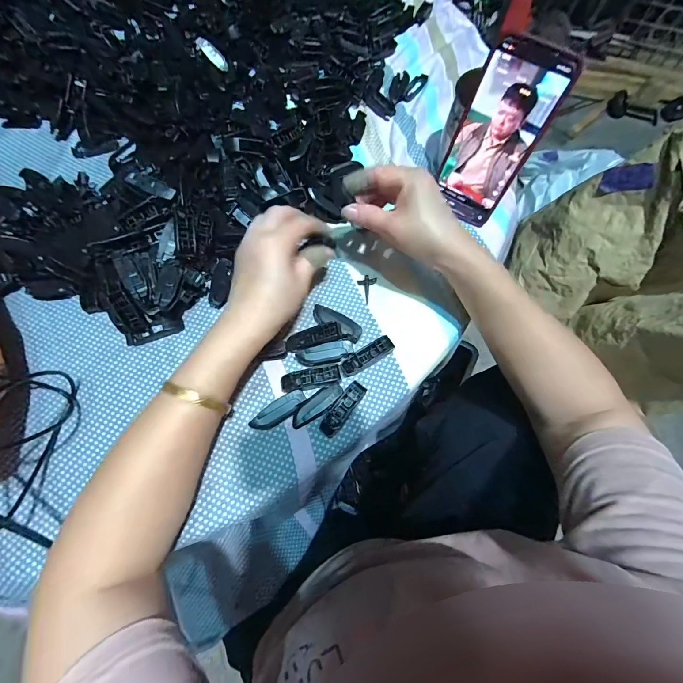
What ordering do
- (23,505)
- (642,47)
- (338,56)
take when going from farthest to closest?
(642,47) → (338,56) → (23,505)

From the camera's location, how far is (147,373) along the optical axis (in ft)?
1.209

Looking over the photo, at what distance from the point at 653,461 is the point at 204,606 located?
538 mm

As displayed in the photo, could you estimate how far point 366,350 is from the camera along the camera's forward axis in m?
0.323

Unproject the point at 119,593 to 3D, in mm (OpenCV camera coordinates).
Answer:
(-141, 160, 207)

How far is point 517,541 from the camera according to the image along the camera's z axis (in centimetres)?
27.9

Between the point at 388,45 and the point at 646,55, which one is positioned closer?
the point at 388,45

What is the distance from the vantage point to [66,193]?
0.379m

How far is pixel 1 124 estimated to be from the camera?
43.7cm

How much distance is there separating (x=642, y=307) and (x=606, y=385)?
743 mm

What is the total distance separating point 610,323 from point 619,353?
0.270 feet

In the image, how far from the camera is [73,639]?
7.38 inches

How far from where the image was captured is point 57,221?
35.4 cm

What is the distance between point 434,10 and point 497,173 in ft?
1.349

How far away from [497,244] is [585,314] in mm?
830

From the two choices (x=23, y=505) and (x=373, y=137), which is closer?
(x=23, y=505)

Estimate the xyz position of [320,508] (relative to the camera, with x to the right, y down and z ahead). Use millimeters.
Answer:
(-33, 269, 525)

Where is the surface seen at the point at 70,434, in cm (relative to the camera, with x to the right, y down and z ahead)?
(-25.6, 8.8, 30.7)

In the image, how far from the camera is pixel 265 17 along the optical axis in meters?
0.474

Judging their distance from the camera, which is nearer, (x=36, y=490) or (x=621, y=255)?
(x=36, y=490)

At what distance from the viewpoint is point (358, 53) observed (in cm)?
48.1

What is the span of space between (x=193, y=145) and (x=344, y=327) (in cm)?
28.7

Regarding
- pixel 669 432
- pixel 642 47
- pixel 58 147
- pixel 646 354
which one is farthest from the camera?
pixel 642 47
